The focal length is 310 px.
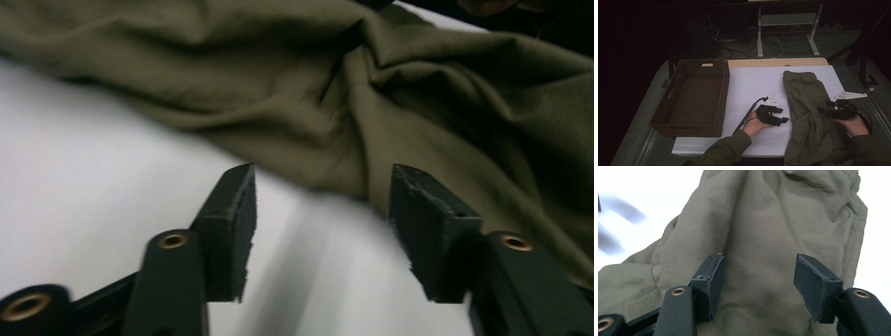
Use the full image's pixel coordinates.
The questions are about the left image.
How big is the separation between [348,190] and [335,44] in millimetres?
100

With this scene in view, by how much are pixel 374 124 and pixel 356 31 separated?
2.84 inches

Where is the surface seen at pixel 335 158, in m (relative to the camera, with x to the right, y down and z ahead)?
(0.022, -0.005, 0.175)

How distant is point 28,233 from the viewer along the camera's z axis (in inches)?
5.28

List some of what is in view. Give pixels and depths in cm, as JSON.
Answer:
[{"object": "garment", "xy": [393, 105], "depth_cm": 19.2}]

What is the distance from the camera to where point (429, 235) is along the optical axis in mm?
77

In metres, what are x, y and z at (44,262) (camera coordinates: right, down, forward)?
(-0.107, 0.040, 0.128)

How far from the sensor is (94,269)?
13.0 centimetres

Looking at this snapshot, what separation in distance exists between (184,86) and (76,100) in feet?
0.224

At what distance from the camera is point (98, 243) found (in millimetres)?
136

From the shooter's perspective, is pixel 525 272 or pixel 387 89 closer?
pixel 525 272

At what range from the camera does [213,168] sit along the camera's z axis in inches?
6.71

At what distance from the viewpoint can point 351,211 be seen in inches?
6.70

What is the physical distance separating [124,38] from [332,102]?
13.1 cm

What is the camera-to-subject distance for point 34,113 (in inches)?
6.82

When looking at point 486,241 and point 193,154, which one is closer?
point 486,241

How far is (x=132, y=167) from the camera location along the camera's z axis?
0.162m

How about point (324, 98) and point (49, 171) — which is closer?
point (49, 171)
